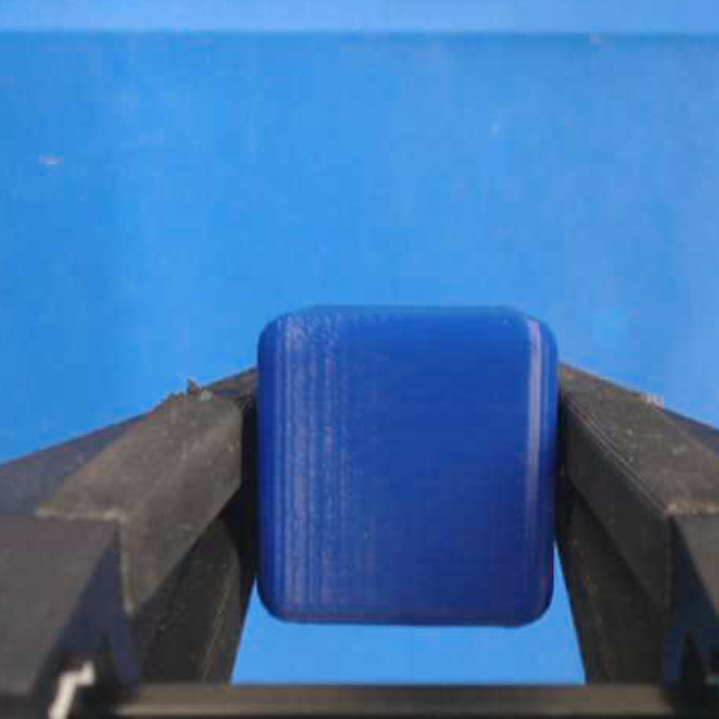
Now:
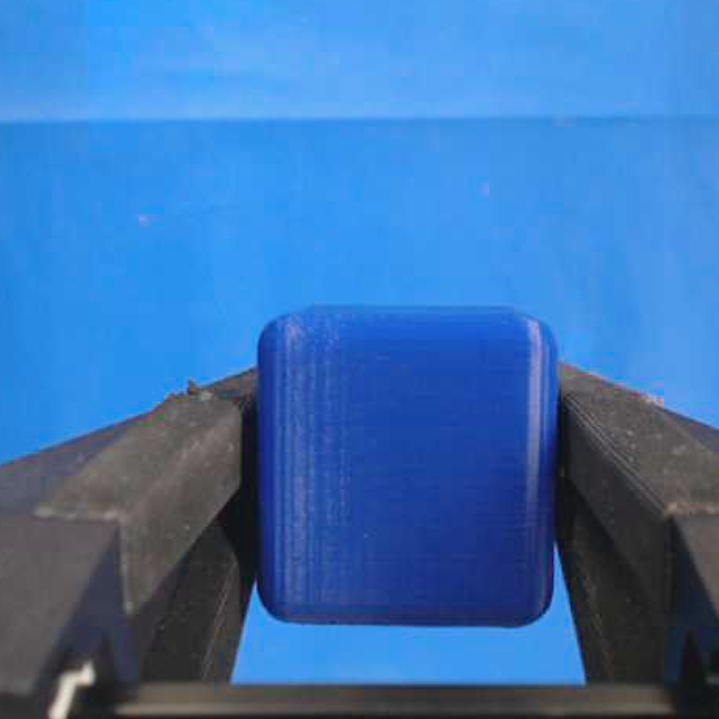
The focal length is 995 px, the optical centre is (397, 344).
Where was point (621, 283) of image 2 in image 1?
[666, 249]
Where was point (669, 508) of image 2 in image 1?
on the gripper
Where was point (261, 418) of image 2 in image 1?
on the gripper
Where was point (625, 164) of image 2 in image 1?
[676, 95]
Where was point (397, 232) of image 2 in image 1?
[381, 180]
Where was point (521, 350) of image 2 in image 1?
moved
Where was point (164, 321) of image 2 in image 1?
[84, 293]
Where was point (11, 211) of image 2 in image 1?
out of view
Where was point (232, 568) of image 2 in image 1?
on the gripper
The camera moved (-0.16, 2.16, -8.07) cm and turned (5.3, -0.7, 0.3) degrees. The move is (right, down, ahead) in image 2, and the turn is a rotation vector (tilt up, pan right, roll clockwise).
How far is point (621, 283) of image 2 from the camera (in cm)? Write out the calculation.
In image 1: (666, 249)
Lens distortion: small
Corrected for the turn = (666, 249) rotated by (-5.3, 0.7, -0.3) degrees = (678, 340)
Disparity in x = 678 - 621 = 57 px
Pixels from centre = 678 - 397 = 281 px
Depth = (focal length * move right - pixels from centre * move ahead) / disparity = (995 * (-0.16) - 281 * (-8.07)) / 57 = (-159.2 - (-2267.67)) / 57 = 2108.47 / 57 = 37.0 cm
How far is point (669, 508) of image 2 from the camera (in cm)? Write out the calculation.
In image 1: it moves with the camera, so can't triangulate
Depth ≈ 9.7 cm
